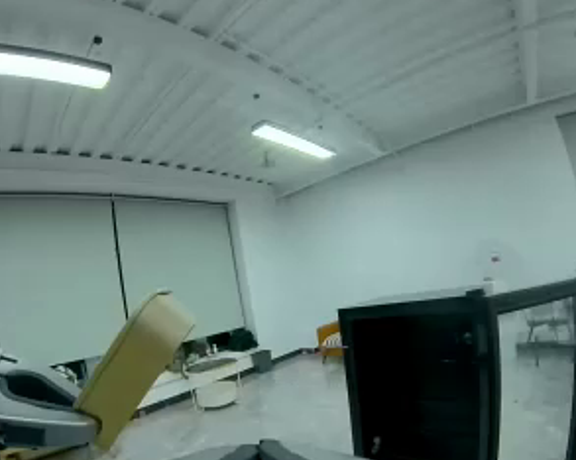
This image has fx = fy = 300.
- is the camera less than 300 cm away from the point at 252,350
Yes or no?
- No.
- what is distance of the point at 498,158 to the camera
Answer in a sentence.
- Seen from the camera, the point at 498,158 lies at a depth of 321 cm.
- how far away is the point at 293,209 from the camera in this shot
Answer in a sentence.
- In camera coordinates, the point at 293,209 has a depth of 505 cm.
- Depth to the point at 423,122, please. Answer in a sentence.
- The point at 423,122 appears at a camera distance of 372 cm.
